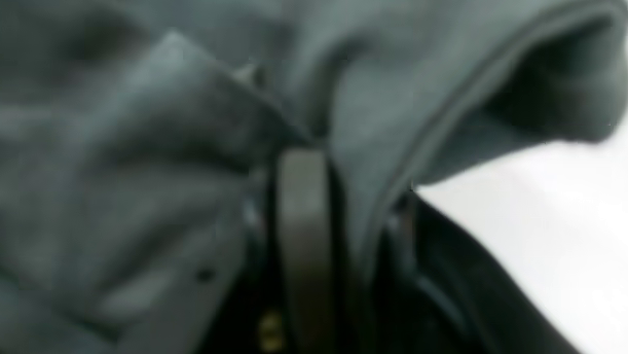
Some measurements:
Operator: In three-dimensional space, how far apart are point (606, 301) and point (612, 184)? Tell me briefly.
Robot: ~3.8 cm
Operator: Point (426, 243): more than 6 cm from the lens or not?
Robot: yep
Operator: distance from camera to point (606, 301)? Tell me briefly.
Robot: Roughly 17.4 cm from the viewpoint.
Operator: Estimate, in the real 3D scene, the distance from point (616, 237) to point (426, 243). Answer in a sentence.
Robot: My estimate is 11.5 cm.
